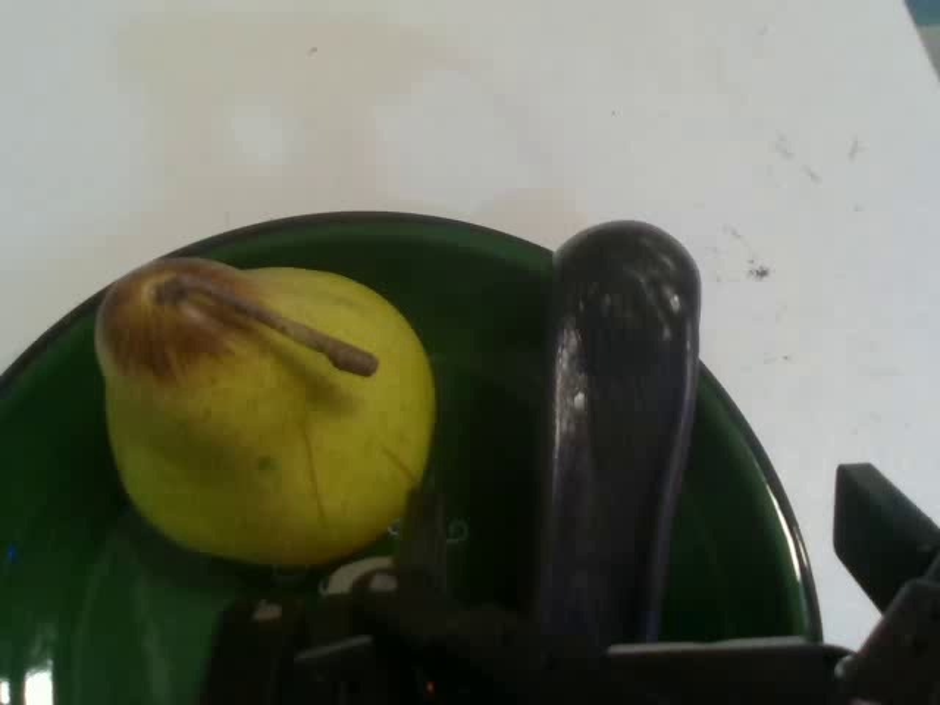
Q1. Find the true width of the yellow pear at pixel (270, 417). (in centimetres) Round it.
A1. 7 cm.

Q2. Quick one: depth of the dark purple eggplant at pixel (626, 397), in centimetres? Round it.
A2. 20 cm.

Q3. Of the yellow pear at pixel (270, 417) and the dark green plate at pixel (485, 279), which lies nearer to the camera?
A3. The yellow pear.

